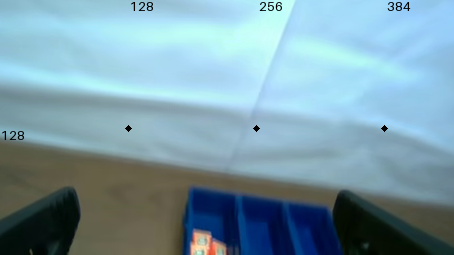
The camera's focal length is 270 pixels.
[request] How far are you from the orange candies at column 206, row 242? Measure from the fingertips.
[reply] 17.4 in from the fingertips.
